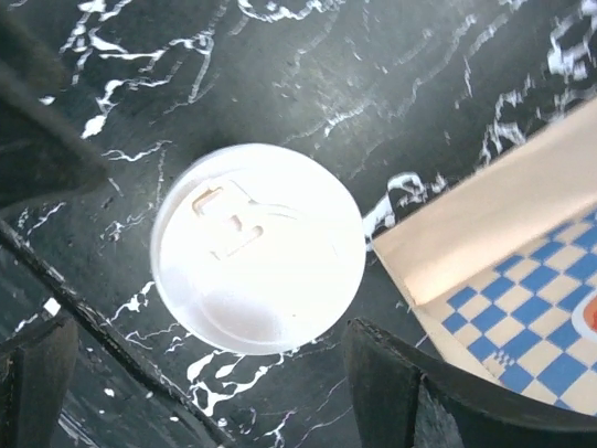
the flat paper bag located at x=580, y=254 z-depth (millimeters) ... 173
the flat paper bag located at x=580, y=254 side-to-side offset (millimeters) ... 136 right
